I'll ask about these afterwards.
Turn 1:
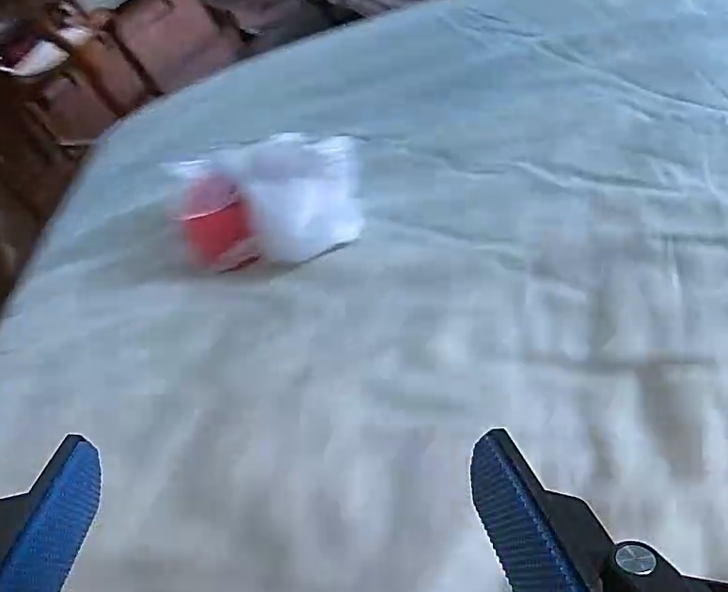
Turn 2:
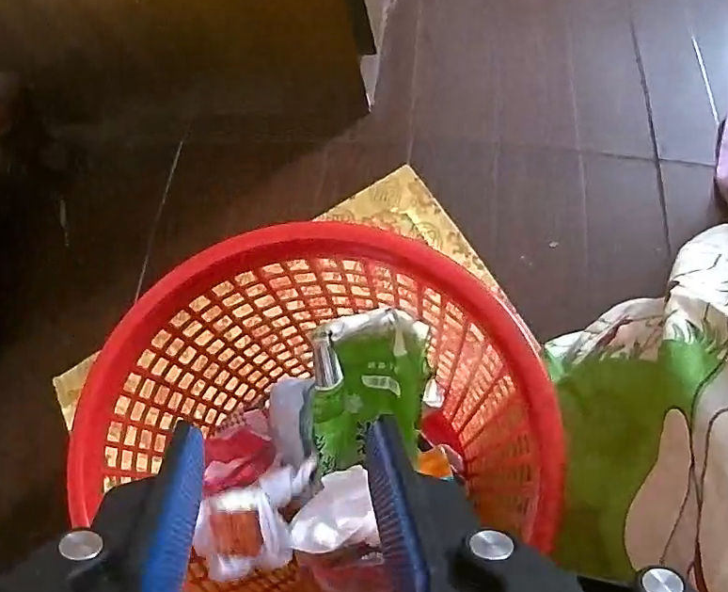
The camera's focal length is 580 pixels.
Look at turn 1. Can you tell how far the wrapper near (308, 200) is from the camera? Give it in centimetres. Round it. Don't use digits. Twenty-three centimetres
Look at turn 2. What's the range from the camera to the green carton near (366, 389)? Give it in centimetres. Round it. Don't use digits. Twenty-eight centimetres
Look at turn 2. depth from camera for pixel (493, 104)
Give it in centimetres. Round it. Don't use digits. Sixty-six centimetres
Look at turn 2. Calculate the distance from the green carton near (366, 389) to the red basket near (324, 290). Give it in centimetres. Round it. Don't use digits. Five centimetres
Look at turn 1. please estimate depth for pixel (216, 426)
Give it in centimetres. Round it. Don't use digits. Twenty centimetres
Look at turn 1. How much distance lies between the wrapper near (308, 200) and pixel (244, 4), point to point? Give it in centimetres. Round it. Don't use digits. One hundred thirty-five centimetres
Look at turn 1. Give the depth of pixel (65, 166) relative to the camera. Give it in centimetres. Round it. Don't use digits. One hundred seventy-one centimetres
